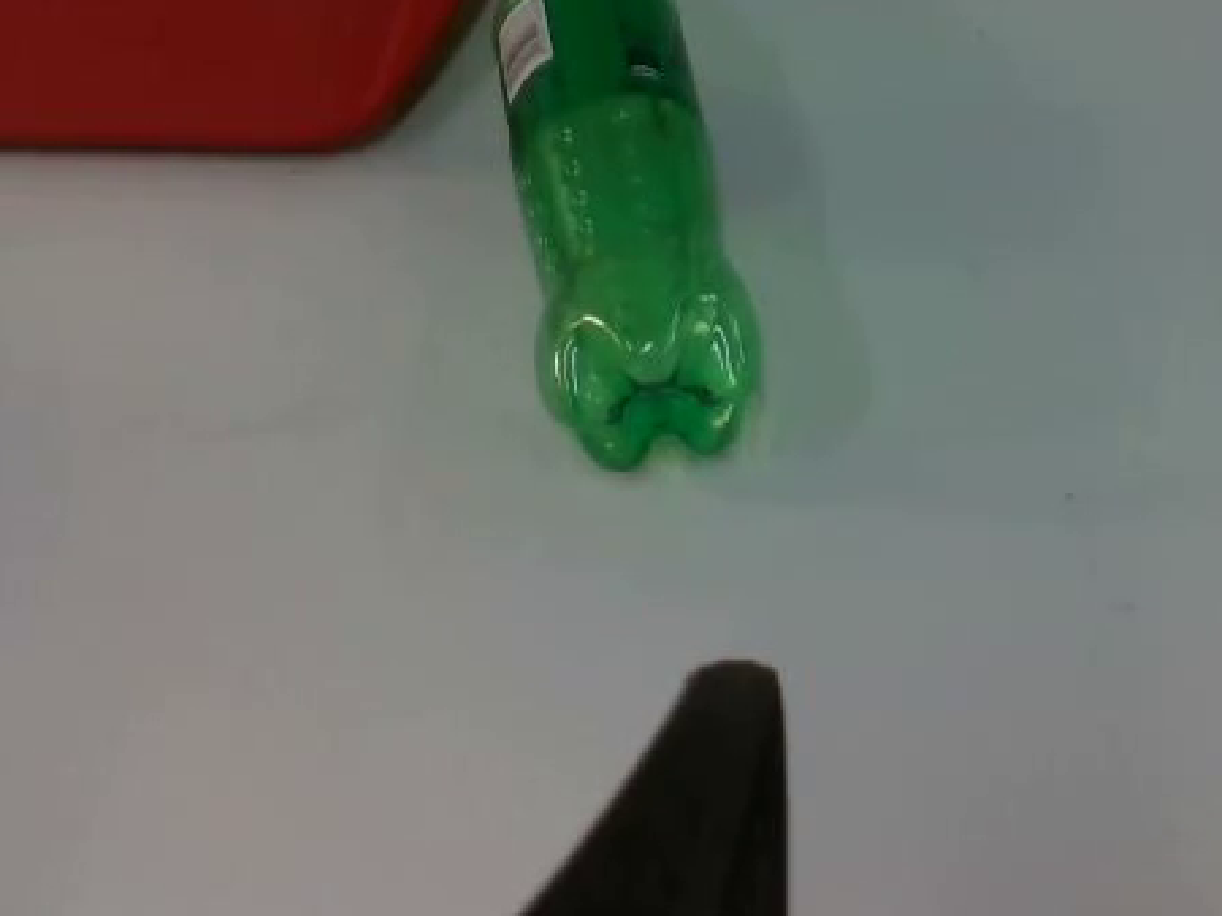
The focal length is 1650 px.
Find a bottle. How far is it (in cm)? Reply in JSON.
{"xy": [646, 350], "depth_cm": 44.8}
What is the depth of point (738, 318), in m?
0.462
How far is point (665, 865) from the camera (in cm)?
8.4
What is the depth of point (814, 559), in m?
0.456
